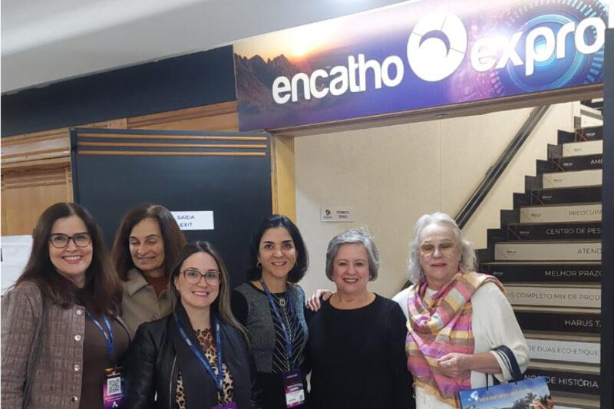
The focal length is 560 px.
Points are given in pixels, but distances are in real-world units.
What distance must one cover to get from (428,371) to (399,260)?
2784mm

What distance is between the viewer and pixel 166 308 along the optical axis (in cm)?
236

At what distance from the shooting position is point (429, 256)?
7.36 feet

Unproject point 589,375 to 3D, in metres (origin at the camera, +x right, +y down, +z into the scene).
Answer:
(1.91, 1.16, 3.76)

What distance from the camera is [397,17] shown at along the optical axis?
3.10 metres

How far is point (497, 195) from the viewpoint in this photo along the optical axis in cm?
570

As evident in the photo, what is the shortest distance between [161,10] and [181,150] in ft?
2.46

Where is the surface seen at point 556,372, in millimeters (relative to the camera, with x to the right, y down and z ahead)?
(1744, 1173, 3883)

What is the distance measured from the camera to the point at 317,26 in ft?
11.1

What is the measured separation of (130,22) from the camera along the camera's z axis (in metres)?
3.17

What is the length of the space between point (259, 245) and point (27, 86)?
3450mm

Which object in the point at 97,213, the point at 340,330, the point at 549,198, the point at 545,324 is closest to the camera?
the point at 340,330

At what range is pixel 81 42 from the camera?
3.55m

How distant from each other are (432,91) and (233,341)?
69.1 inches

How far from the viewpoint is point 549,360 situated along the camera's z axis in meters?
4.06

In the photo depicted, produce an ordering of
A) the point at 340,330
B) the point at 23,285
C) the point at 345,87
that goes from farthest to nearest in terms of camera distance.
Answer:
1. the point at 345,87
2. the point at 340,330
3. the point at 23,285

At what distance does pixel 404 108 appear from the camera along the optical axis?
315cm

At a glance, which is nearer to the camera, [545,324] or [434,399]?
[434,399]

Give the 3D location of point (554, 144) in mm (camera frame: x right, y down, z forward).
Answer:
(2725, -659, 6125)

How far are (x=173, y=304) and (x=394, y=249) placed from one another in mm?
3032

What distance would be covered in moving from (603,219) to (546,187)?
183 inches

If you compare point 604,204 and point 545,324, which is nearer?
point 604,204

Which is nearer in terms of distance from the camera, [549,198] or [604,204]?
[604,204]
